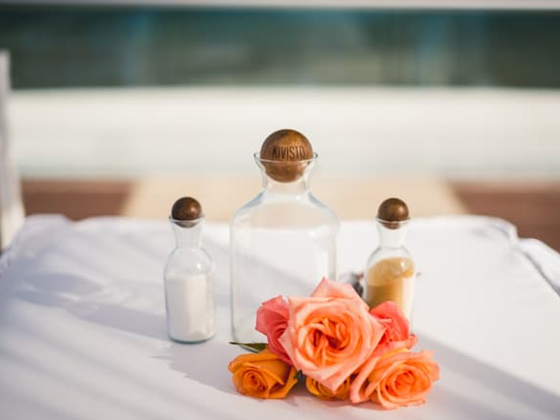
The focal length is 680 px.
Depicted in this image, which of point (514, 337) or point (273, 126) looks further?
point (273, 126)

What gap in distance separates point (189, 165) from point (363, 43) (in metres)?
1.14

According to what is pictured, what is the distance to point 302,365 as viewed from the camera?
25.8 inches

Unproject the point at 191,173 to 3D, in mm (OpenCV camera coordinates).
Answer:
(-468, -193, 3618)

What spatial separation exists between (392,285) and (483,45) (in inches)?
121

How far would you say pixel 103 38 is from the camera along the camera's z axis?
11.8 feet

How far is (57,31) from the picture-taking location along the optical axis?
3.53 m

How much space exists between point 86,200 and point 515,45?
231 cm

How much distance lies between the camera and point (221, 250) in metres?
1.15

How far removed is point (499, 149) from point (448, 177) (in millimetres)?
400

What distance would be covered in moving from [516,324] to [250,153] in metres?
2.99

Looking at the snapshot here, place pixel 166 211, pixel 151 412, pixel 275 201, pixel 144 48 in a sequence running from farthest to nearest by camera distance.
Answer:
pixel 144 48 > pixel 166 211 > pixel 275 201 > pixel 151 412

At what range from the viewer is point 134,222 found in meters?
1.28

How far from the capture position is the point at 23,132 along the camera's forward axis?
374 cm

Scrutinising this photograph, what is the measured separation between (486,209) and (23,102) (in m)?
2.49

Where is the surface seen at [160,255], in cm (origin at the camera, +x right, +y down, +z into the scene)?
(-20, 8, 113)

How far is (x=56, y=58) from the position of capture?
360 cm

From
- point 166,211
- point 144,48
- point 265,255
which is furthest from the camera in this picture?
point 144,48

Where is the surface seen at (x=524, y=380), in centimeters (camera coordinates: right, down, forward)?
(27, 19, 74)

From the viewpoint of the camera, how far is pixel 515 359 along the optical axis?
0.79 meters

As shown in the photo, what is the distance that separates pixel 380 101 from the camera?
372cm

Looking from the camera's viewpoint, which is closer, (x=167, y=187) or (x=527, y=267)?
(x=527, y=267)

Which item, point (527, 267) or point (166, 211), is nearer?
point (527, 267)
